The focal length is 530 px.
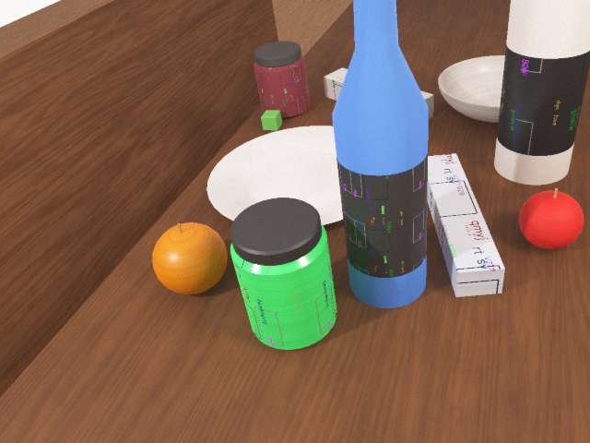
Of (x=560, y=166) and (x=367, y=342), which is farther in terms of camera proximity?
(x=560, y=166)

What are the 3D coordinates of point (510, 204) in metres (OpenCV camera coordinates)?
(0.247, -0.019, 0.597)

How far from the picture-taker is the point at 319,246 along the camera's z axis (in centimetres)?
43.1

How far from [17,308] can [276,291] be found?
1.918 feet

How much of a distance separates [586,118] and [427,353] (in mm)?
475

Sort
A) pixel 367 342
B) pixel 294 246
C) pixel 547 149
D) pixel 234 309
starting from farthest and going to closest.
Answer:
pixel 547 149 > pixel 234 309 > pixel 367 342 > pixel 294 246

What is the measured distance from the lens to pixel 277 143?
762 mm

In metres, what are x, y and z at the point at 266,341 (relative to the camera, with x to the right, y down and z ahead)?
(-0.025, 0.106, 0.475)

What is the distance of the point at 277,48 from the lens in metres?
0.814

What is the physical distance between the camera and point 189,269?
1.681 feet

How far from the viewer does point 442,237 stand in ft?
1.784

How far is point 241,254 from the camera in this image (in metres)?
0.424

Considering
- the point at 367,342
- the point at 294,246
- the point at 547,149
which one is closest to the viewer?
the point at 294,246

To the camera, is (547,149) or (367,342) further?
(547,149)

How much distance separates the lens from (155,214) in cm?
113.3

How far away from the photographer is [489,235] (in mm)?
511

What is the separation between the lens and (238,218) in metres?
0.449

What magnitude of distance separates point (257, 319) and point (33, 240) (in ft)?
1.783

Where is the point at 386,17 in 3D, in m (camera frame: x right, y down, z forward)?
(0.063, -0.140, 0.361)

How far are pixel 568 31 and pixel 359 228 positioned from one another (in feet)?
0.961

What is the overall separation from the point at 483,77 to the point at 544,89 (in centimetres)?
29.2

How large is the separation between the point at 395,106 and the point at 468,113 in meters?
0.385
